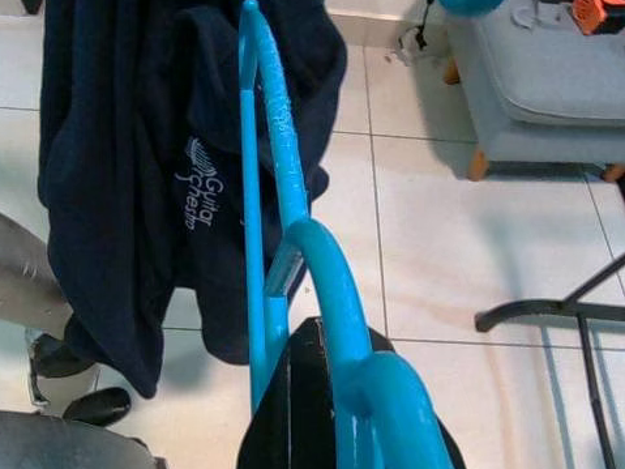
deeper of pixel column 163, row 146 and pixel column 419, row 306: Pixel column 419, row 306.
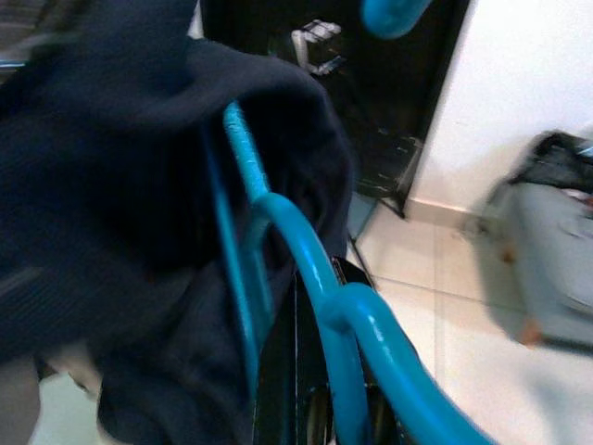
deeper of pixel column 508, row 182 and pixel column 548, row 226: Pixel column 508, row 182.
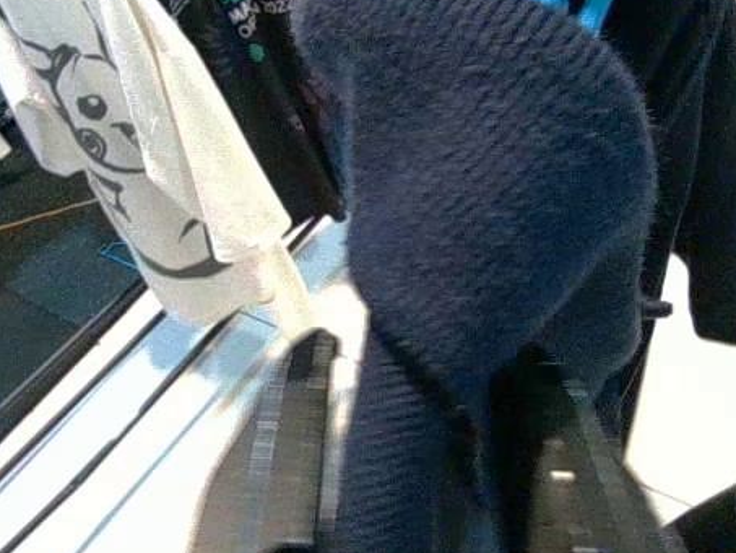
deeper of pixel column 636, row 539 and the white printed T-shirt seen at column 103, row 116: The white printed T-shirt seen at column 103, row 116.
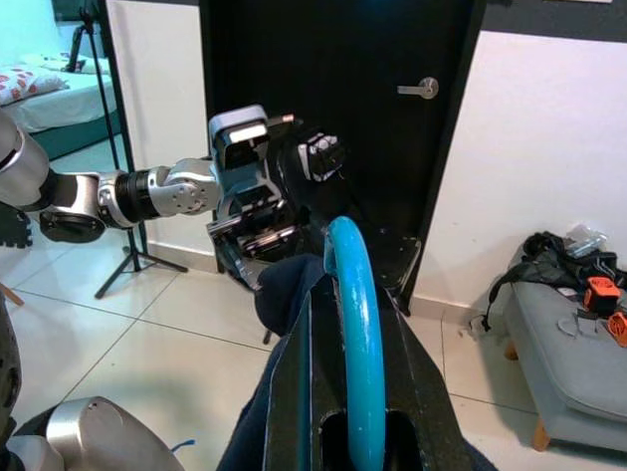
deeper of the blue curve seen at column 356, row 347 and pixel column 550, row 266: Pixel column 550, row 266.
